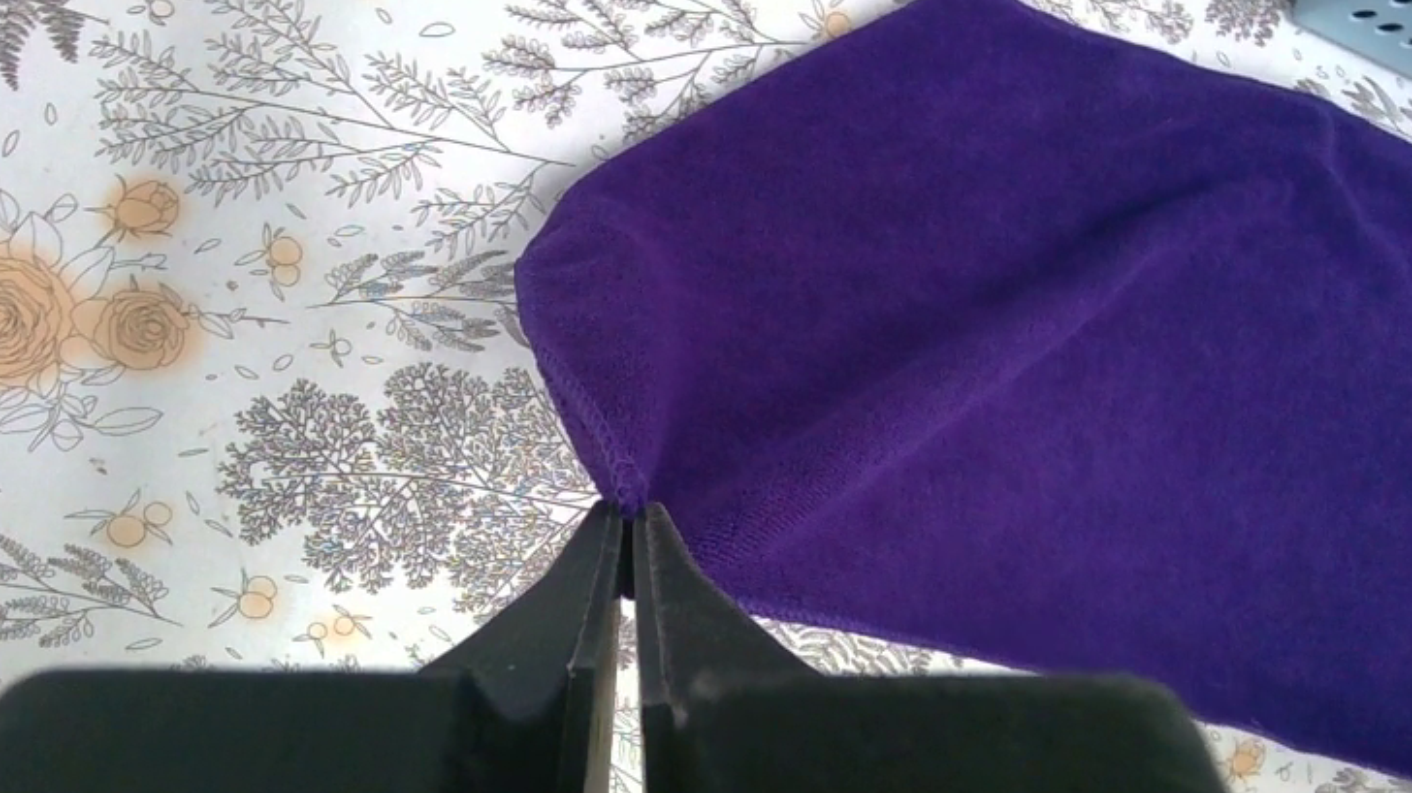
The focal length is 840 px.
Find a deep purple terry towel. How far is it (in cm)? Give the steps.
Location: (995, 315)
Opposite edges: (957, 650), (1112, 39)
Apparent size = √((1112 − 957)² + (650 − 39)²) = 630 px
Real size ≈ 24.9 cm
Depth = focal length × real size / apparent size = 840 × 24.9 / 630 = 33.2 cm
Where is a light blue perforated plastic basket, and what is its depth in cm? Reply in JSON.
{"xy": [1378, 0], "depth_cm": 33.5}
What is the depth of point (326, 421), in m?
0.285
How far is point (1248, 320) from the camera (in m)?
0.343
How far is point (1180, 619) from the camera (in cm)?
34.4
